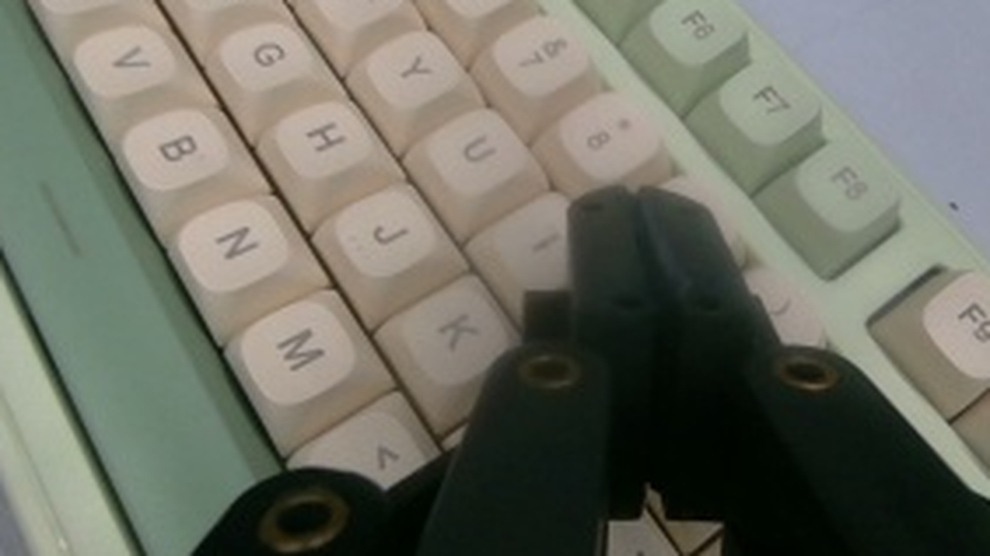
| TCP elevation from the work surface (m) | 0.033 |
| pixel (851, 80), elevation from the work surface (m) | 0.000 |
